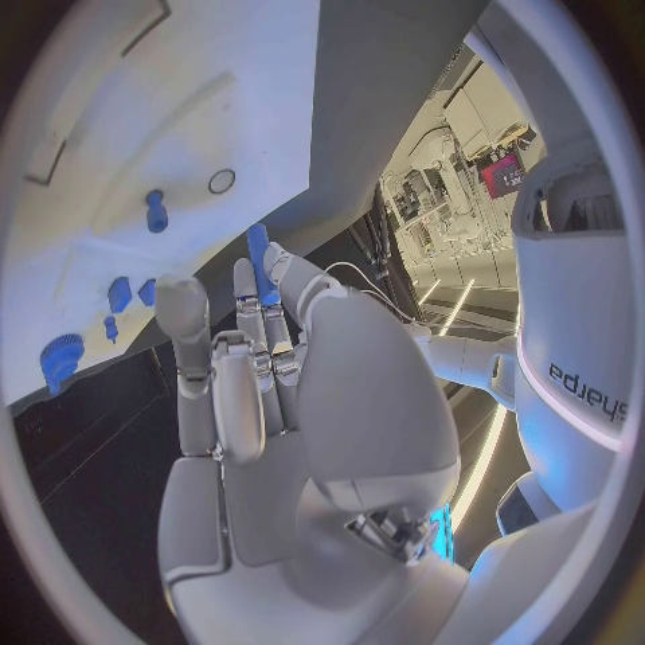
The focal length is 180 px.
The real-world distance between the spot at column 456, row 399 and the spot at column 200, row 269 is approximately 160 inches.
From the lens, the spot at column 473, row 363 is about 12 inches away.
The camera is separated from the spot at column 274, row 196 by 7 inches.
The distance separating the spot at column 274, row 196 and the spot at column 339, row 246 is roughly 19 inches.
